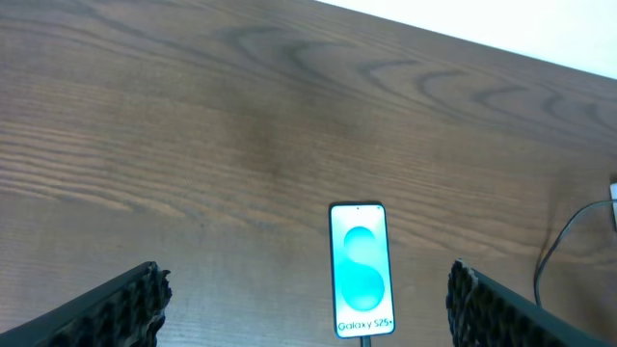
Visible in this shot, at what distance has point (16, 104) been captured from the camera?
0.36m

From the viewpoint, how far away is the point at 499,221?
1.489ft

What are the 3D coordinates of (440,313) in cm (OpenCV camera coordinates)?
(16.6, 18.1, 40.2)

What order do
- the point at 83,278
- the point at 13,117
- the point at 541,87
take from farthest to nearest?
the point at 541,87
the point at 13,117
the point at 83,278

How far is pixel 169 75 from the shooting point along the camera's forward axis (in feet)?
1.32

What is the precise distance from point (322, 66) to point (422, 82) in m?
0.16

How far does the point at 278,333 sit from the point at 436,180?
29.1 cm

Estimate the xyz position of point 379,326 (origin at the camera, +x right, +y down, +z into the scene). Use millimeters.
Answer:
(83, 185, 377)

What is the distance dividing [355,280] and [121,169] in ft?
1.01

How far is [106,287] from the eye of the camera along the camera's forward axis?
0.08 m

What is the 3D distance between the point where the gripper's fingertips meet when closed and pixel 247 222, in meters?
0.29

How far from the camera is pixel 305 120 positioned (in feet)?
1.40

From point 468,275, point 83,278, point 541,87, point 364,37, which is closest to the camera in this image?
point 468,275

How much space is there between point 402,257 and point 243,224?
0.688 ft

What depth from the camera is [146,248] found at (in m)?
0.35

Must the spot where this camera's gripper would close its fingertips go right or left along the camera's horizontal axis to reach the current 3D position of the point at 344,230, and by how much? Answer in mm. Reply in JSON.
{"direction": "right", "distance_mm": 43}

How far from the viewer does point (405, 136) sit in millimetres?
454

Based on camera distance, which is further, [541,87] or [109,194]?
[541,87]

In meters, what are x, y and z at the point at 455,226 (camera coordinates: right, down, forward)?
(0.202, 0.073, 0.437)

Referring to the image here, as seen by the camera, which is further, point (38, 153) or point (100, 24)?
point (100, 24)

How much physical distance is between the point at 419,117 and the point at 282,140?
21.0cm

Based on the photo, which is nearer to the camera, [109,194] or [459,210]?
[109,194]

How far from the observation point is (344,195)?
413mm

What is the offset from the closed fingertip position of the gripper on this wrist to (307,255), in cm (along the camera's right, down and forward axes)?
(-0.4, 6.7, 29.0)

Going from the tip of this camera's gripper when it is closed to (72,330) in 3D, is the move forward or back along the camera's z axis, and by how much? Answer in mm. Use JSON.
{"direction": "back", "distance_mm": 32}

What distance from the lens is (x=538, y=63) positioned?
0.55m

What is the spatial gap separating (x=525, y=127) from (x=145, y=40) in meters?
0.58
